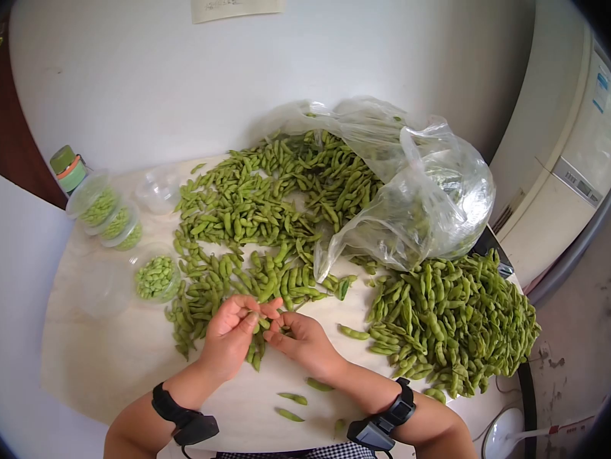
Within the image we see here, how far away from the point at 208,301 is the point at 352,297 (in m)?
0.243

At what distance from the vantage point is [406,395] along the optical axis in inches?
9.11

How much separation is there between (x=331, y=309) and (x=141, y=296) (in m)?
0.326

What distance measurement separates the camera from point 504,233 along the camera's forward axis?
581 mm

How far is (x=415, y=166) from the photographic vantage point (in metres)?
0.302

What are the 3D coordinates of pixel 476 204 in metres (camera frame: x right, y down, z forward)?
(0.287, -0.041, 0.315)

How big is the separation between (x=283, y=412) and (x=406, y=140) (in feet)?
1.488

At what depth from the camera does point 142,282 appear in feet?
1.068

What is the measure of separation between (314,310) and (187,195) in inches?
15.18

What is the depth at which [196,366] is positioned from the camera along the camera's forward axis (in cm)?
23.4

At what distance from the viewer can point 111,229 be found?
335mm

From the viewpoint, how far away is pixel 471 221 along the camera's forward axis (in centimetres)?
31.8

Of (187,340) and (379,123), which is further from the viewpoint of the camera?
(379,123)

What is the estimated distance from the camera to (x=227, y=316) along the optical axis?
26.5 cm

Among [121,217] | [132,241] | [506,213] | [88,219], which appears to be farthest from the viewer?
[506,213]

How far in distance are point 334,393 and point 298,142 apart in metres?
0.540

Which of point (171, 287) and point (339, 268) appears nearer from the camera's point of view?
point (171, 287)

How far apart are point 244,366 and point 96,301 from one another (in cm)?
29.1

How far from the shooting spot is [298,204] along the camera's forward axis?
0.507m

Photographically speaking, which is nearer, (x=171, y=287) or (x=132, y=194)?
(x=171, y=287)

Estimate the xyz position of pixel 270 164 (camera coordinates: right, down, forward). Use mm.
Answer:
(-87, -162, 566)

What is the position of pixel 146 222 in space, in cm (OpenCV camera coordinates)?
(-35.9, -1.5, 44.5)

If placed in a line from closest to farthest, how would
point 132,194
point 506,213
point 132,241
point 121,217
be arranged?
point 121,217 → point 132,241 → point 132,194 → point 506,213
